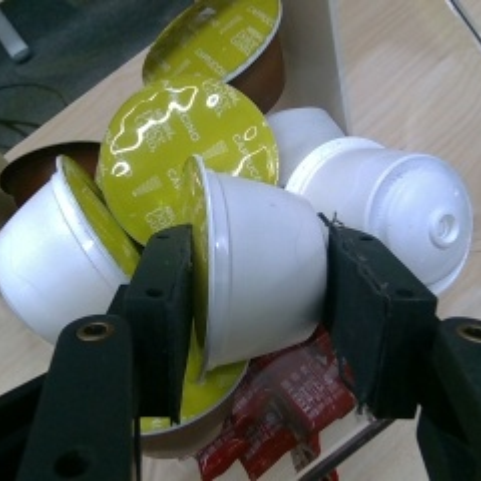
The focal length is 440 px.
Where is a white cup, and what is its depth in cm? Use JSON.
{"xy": [391, 191], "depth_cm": 10.6}
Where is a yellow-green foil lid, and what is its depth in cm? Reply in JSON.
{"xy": [223, 31], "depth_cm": 14.0}
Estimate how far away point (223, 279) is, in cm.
8.3
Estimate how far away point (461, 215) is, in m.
0.108
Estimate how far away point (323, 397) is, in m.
0.173
